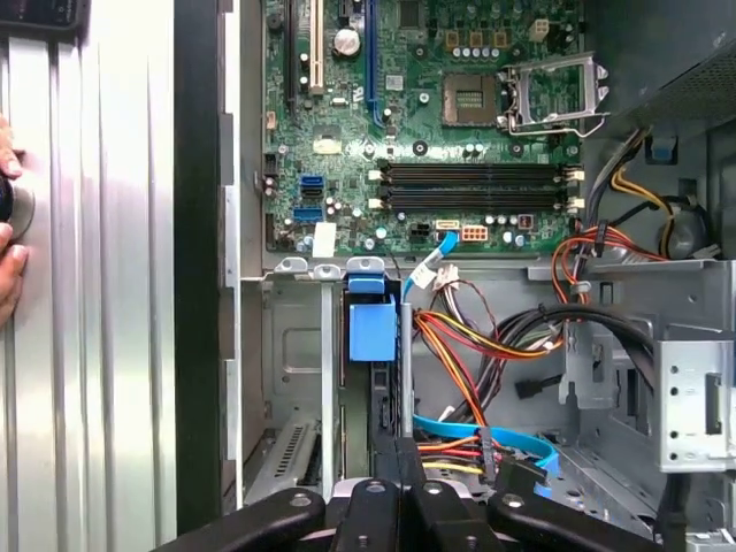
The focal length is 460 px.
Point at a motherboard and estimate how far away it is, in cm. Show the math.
Pixel: (392, 144)
Edges: (265, 126), (554, 128)
Apparent size = sqrt((554 - 265)^2 + (128 - 126)^2) = 289 px
Physical size: about 22.1 cm
Depth = focal length * physical size / apparent size = 460 * 22.1 / 289 = 35.2 cm
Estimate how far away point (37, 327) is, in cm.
36.7
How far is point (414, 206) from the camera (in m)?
0.345
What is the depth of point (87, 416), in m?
0.368
